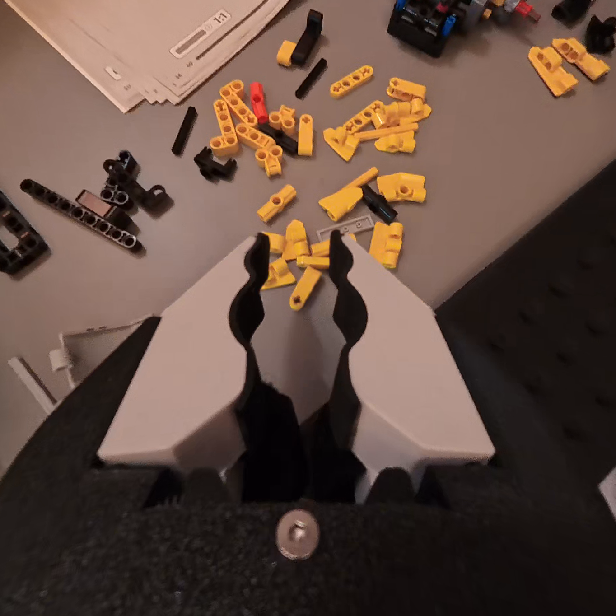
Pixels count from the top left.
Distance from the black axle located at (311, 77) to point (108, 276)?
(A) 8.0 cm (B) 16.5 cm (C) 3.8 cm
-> B
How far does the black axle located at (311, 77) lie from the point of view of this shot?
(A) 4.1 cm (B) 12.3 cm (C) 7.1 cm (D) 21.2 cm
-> D
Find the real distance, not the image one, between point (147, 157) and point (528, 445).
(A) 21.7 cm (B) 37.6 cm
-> A
